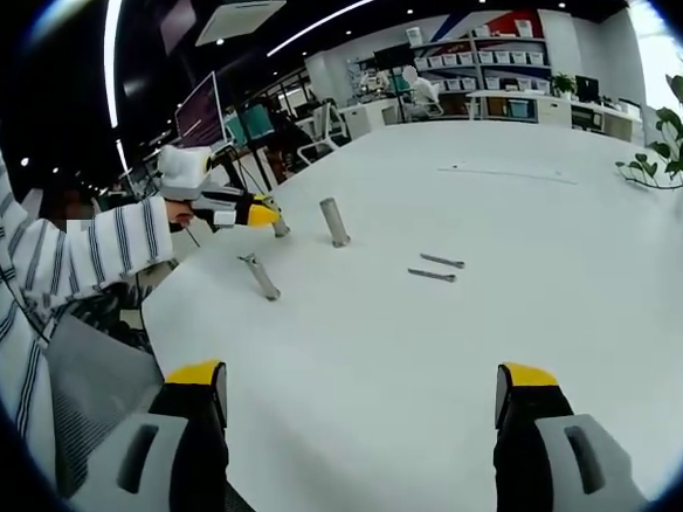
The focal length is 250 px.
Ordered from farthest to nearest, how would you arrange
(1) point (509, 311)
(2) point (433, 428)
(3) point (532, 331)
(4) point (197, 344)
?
(4) point (197, 344), (1) point (509, 311), (3) point (532, 331), (2) point (433, 428)

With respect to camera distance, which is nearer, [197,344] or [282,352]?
[282,352]

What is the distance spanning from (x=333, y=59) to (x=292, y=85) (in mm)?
1207

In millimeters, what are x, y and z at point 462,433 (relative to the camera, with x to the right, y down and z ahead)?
(78, 116, 117)

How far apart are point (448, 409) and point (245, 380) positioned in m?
0.18

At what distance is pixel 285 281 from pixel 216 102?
0.58 m

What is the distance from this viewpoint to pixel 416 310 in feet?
0.70

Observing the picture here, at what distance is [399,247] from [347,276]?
0.07m

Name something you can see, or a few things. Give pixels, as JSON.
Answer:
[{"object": "black-and-white striped sleeve", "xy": [88, 260]}]

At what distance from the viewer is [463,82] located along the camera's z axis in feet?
11.77

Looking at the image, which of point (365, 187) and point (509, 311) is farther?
point (365, 187)

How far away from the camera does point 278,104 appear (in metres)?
4.95

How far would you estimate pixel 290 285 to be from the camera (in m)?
0.30

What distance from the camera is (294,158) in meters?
2.15

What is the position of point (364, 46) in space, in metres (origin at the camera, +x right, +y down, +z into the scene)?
(0.469, -4.740, 4.088)

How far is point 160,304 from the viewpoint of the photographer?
0.38 m

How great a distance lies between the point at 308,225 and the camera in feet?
1.38

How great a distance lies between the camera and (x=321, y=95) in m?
5.05
